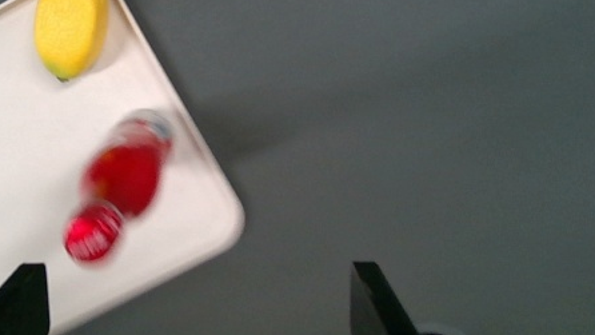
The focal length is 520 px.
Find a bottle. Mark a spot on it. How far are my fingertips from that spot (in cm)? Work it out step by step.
Where the fingertips would meet: pixel (193, 272), depth ≈ 15.5 cm
Bottle: pixel (120, 180), depth ≈ 29.5 cm
Forward = object depth - fingertip depth = 29.5 - 15.5 = 14.0 cm
Right of the fingertips ≈ -5.1 cm
Down from the fingertips ≈ -0.4 cm
Straight-line distance = √(forward² + right² + down²) = √(14.0² + (-5.1)² + (-0.4)²) = 14.9 cm
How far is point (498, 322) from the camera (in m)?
0.48
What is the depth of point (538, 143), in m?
0.45
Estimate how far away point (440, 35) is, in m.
0.43
